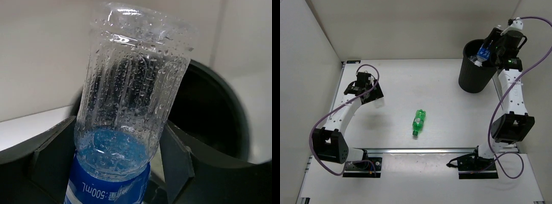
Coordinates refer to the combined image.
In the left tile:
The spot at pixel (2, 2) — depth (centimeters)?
33 cm or so.
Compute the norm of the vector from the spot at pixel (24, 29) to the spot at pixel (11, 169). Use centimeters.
About 40 cm, straight-line.
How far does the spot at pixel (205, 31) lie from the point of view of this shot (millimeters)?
Roughly 481 mm.
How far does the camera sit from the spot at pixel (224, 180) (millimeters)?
52 mm.
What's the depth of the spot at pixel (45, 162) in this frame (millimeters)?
It's roughly 89 mm from the lens.
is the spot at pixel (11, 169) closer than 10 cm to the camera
Yes
